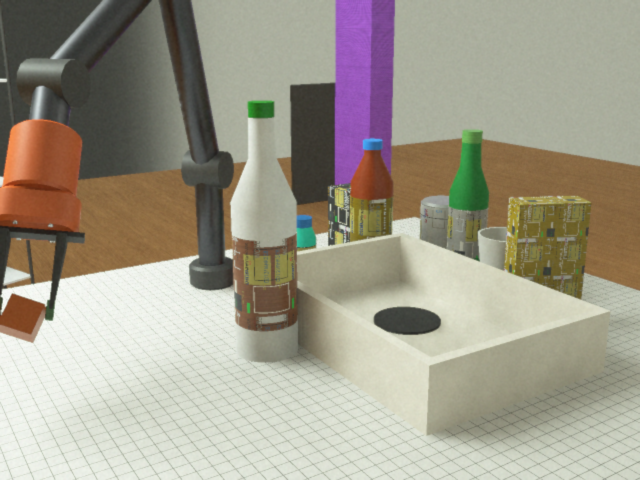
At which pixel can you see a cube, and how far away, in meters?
(22,318), 0.712 meters

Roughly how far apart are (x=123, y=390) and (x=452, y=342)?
1.304 feet

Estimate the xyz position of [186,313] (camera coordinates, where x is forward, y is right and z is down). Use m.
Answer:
(1.013, -0.185, 0.102)

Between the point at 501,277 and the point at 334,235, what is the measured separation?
1.193ft

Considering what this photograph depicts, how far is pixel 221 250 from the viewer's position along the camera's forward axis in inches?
43.46

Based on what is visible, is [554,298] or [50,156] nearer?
[50,156]

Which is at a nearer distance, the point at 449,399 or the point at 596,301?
the point at 449,399

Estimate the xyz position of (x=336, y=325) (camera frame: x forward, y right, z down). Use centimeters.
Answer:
(82.5, 1.9, 9.7)

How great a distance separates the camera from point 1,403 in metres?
0.772

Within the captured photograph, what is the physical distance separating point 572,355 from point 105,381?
0.518 metres

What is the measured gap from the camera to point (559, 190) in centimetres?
484.9

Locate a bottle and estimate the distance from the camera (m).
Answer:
[371,195], 1.111 m

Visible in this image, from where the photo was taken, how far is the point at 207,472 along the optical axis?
0.652 metres

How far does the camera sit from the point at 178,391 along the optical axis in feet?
2.614

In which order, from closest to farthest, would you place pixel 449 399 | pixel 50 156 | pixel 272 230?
pixel 449 399 < pixel 50 156 < pixel 272 230

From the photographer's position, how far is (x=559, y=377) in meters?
0.797

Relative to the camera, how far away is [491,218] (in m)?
4.150

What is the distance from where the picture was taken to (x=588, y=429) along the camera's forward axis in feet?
2.360

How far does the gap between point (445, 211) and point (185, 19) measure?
0.489 meters
